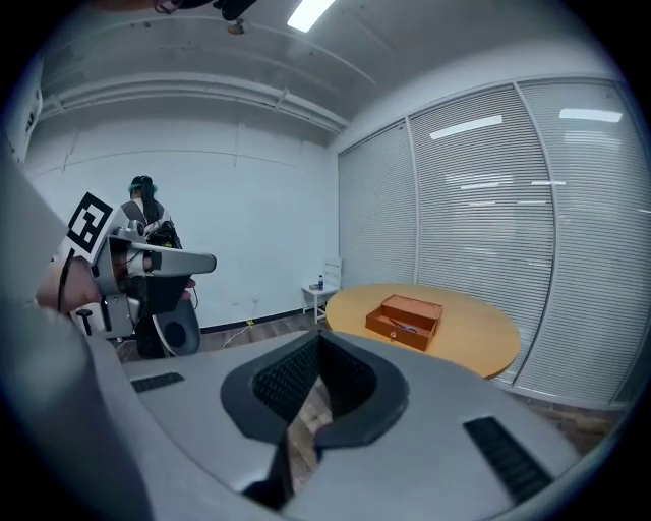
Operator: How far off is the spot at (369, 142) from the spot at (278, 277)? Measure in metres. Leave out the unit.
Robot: 2.080
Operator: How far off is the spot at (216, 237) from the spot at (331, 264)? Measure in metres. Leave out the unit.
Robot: 1.566
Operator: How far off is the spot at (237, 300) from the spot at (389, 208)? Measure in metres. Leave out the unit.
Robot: 2.070
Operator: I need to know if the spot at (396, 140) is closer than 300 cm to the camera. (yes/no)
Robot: Yes.
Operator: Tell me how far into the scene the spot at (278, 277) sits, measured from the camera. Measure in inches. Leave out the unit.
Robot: 79.5
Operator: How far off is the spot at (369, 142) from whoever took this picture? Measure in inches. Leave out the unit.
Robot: 61.8
